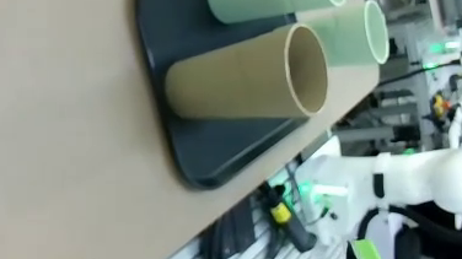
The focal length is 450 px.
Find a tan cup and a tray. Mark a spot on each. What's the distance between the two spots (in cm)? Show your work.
Tan cup: at (270, 75), depth ≈ 38.3 cm
Tray: at (177, 26), depth ≈ 51.2 cm
Difference in the image plane ≈ 10.8 cm
Depth difference = 51.2 − 38.3 = 12.9 cm
Straight-line distance = √(difference in the image plane² + depth difference²) = √(10.8² + 12.9²) = 16.8 cm
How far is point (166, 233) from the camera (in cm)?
46.4
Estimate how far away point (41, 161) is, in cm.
36.4
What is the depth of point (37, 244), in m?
0.349
